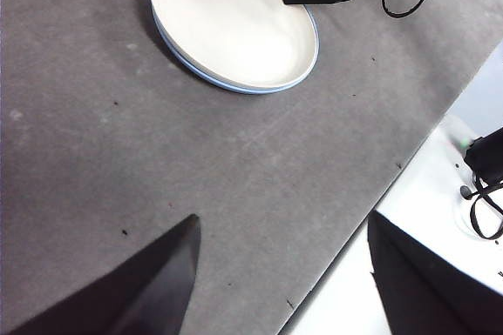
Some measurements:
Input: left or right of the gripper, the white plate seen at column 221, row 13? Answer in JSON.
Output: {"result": "left"}
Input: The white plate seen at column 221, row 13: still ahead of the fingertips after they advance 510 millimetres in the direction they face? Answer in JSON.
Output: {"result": false}
